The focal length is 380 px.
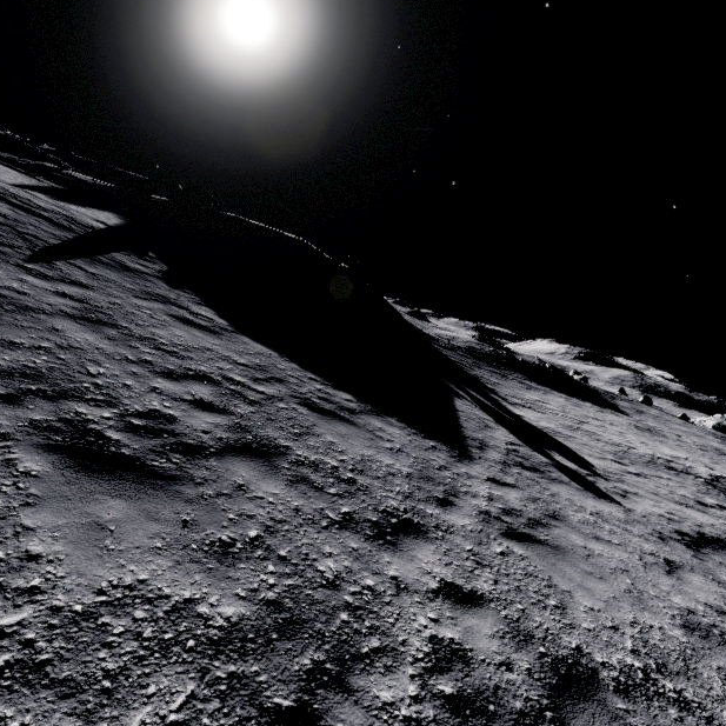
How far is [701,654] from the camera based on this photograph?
4.70 meters

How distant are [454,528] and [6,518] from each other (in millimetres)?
4854

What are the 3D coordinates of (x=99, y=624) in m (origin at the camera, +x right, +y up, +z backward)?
(-1.67, -1.66, -2.41)

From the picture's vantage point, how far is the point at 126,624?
247 centimetres

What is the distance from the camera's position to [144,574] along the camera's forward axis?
2.83 meters

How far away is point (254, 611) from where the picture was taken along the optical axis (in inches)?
116

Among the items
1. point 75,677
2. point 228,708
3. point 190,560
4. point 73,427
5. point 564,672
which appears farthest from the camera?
point 73,427

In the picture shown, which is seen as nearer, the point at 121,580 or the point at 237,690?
the point at 237,690

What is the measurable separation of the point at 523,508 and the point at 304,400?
4.61 meters

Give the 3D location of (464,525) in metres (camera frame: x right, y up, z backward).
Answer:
(1.49, -2.41, -5.57)

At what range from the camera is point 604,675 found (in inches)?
147

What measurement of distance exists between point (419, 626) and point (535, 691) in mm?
1080

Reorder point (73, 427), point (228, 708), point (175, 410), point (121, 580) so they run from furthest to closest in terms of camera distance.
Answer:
point (175, 410) → point (73, 427) → point (121, 580) → point (228, 708)

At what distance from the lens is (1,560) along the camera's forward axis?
2508mm

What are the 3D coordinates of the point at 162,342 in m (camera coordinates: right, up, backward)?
(-3.80, 0.37, -7.16)

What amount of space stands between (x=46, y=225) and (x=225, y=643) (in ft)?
46.5

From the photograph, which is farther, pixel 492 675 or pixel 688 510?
pixel 688 510

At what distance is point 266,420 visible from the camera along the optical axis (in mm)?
6048

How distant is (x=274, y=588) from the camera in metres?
3.20

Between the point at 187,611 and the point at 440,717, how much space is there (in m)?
1.98

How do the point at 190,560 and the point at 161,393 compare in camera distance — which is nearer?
the point at 190,560

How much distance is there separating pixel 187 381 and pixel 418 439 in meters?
4.83

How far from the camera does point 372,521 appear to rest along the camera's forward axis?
15.4ft
